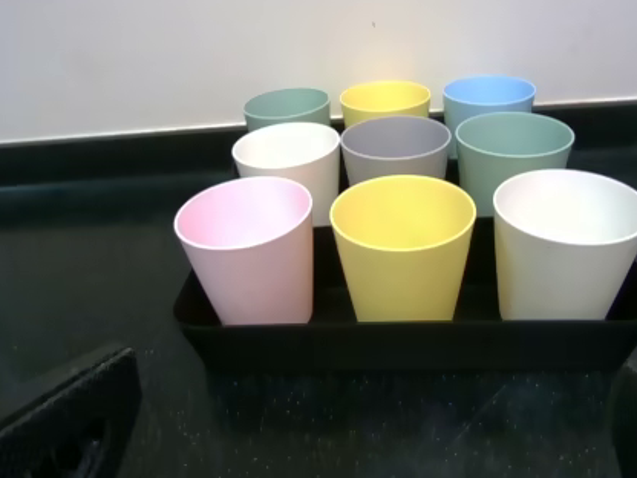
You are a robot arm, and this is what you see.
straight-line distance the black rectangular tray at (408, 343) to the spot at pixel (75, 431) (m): 0.211
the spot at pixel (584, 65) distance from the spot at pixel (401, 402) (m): 0.410
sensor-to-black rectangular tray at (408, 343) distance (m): 0.272
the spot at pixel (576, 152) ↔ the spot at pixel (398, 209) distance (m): 0.298
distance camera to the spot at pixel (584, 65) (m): 0.484
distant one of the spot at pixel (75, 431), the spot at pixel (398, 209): spot at pixel (398, 209)
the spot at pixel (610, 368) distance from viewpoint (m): 0.264
